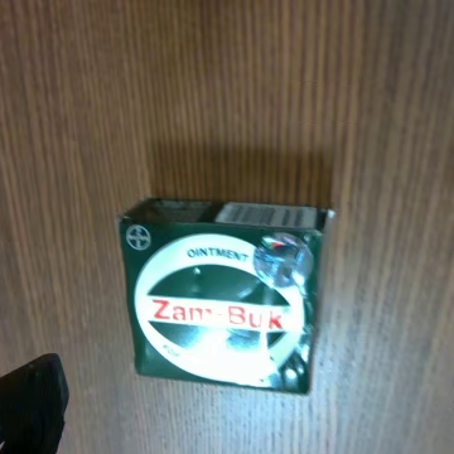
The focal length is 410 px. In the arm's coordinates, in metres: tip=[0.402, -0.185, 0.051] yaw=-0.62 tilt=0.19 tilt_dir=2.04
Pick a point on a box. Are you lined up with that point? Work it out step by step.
Box: at (223, 257)
Where the gripper would land: (292, 299)
Offset right in the image ≈ -0.022 m
Offset up in the image ≈ 0.013 m
Image right, in the arm's axes = (cos(yaw), sin(yaw)) = (cos(-0.62), sin(-0.62)) = (0.814, -0.581)
Image up, in the arm's axes = (-sin(yaw), cos(yaw)) = (0.581, 0.814)
Move = offset right · image right + offset up · image up = -0.022 · (0.814, -0.581) + 0.013 · (0.581, 0.814) = (-0.010, 0.023) m
Target = tip + move = (0.402, -0.185) + (-0.010, 0.023) = (0.392, -0.162) m
Distance to move = √((-0.010)² + 0.023²) = 0.025 m
Lined up (within 0.02 m)? 0.025 ≥ 0.02, so no
